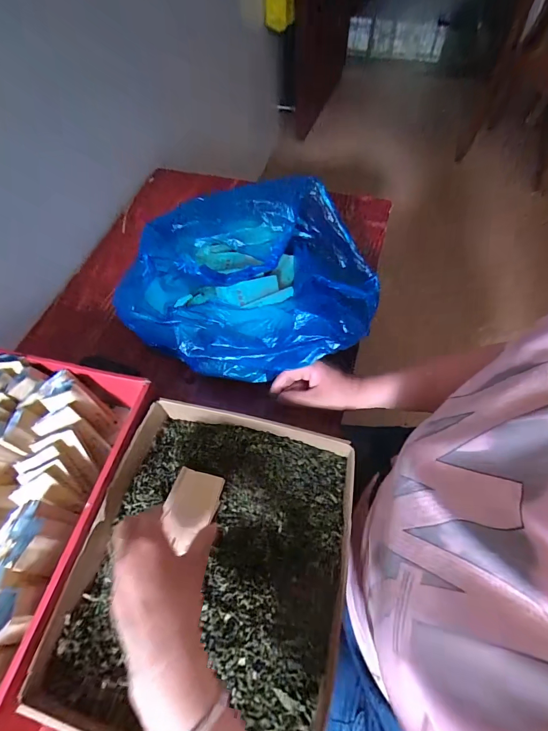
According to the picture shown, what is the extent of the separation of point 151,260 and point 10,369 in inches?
10.15

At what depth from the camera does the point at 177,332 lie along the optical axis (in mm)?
453

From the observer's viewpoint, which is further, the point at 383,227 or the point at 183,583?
the point at 383,227

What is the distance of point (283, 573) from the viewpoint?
1.273 ft

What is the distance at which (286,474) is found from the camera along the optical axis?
0.451 m

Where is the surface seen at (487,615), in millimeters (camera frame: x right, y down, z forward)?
(122, 142, 199)

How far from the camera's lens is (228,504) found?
45.6 cm

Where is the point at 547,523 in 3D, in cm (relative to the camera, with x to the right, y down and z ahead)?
(15.0, 8.7, 19.3)

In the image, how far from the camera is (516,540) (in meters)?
0.202

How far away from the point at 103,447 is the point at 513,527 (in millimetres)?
483

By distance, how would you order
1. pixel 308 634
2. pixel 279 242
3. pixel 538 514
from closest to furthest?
pixel 538 514
pixel 308 634
pixel 279 242

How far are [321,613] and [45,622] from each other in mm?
289

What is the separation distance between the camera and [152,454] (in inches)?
19.07

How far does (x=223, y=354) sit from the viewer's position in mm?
472

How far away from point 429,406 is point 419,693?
0.322 meters

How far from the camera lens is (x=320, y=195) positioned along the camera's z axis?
55.5 centimetres

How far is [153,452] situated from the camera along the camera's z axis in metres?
0.486

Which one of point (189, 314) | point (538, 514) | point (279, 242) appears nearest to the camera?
point (538, 514)

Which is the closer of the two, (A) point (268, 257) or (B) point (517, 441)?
(B) point (517, 441)

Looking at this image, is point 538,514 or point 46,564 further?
point 46,564

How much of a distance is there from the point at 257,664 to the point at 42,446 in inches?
13.98

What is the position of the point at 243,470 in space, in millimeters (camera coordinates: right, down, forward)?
(-40, 137, 459)

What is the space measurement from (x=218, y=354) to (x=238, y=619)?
303 millimetres
